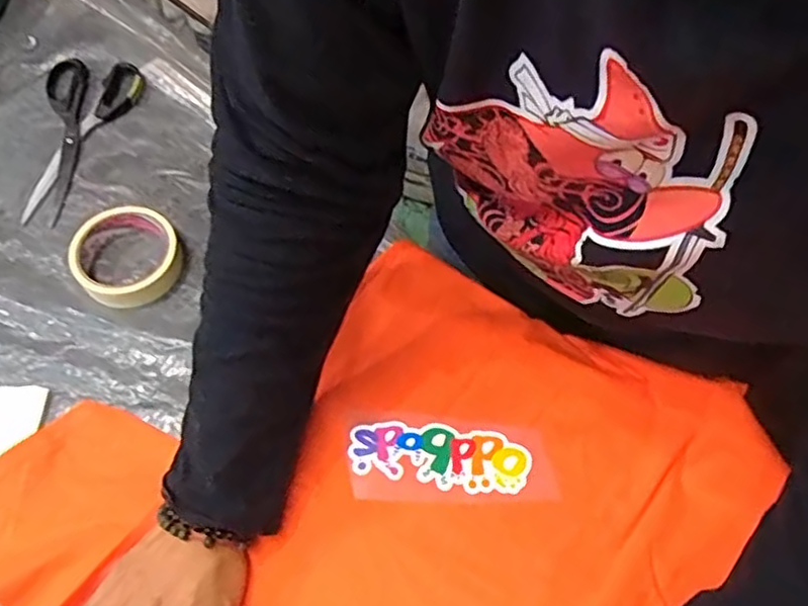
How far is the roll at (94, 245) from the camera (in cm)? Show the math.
Opposite edges: (66, 257), (185, 257)
Physical span ≈ 10.5 cm
Apparent span = 185 − 66 = 119 px
Focal length ≈ 660 px
Depth = focal length × physical span / apparent span = 660 × 10.5 / 119 = 58.2 cm
